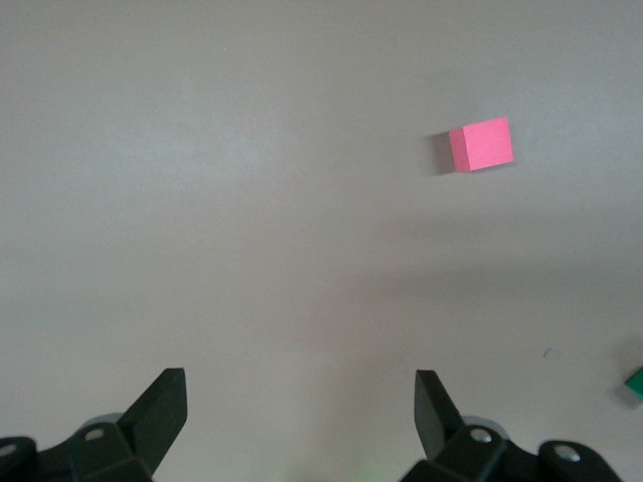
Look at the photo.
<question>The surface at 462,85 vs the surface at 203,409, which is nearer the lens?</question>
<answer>The surface at 462,85.</answer>
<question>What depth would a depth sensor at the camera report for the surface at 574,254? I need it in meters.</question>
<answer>Around 0.598 metres.</answer>
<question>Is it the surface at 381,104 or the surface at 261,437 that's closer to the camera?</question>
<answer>The surface at 381,104.</answer>
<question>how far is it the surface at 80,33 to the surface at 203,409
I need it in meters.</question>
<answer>Around 0.605 metres.</answer>
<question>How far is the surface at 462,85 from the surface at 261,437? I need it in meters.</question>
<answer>Around 0.643 metres.</answer>
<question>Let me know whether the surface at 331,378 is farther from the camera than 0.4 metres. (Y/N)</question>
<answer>Y.</answer>
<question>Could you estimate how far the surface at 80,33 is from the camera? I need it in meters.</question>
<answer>Around 0.553 metres.</answer>
